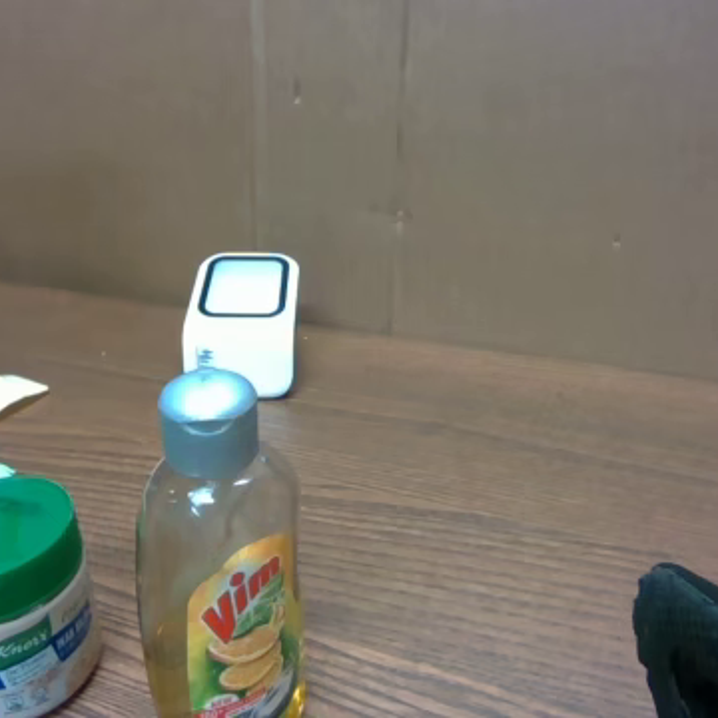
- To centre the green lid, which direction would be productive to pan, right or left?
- Left
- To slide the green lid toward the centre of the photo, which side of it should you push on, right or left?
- Left
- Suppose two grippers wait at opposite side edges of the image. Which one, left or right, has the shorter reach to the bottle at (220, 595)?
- Left
